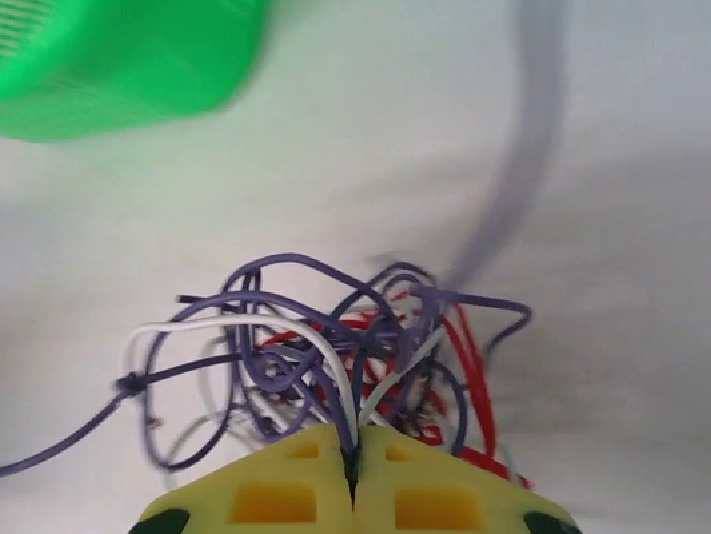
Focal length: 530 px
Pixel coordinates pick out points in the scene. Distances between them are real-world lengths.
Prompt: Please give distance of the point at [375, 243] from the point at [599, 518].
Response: Best guess: 4.4 in.

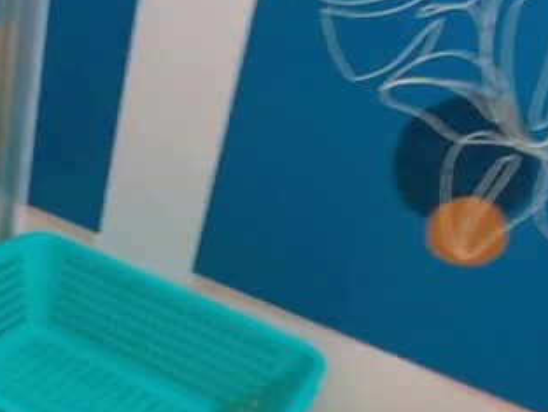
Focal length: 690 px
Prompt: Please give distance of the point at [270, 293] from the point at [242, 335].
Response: Best guess: 1.9 in.

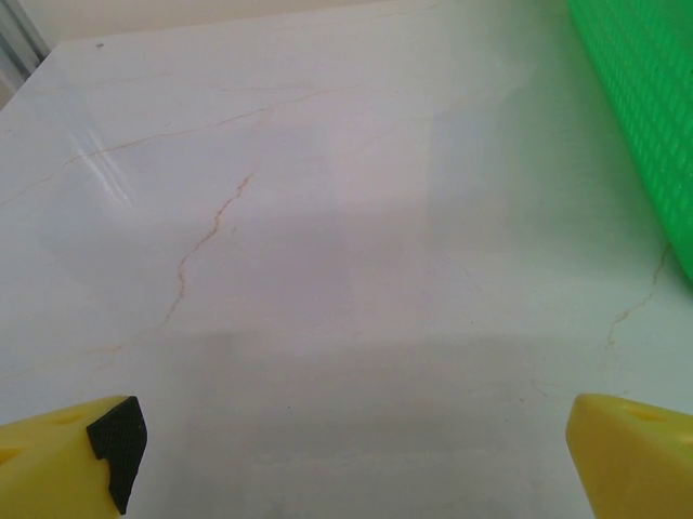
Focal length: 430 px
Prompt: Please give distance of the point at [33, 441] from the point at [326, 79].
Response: Best guess: 10.9 in.

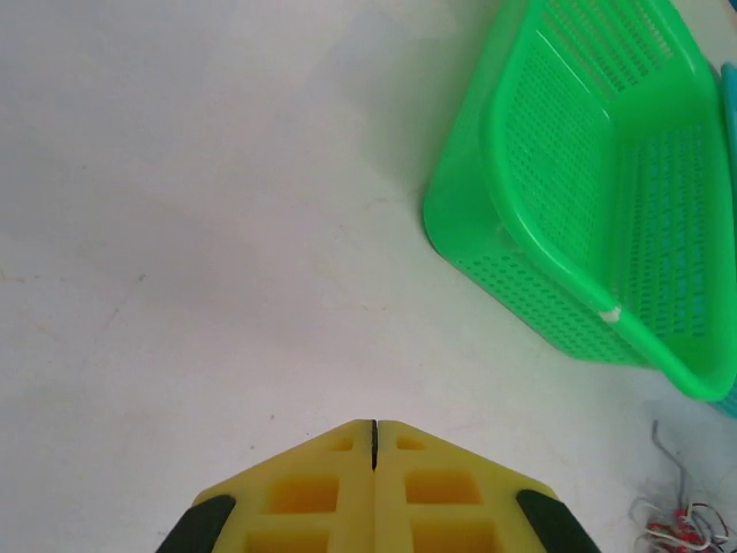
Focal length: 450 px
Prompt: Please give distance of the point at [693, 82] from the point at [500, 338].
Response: Best guess: 13.9 in.

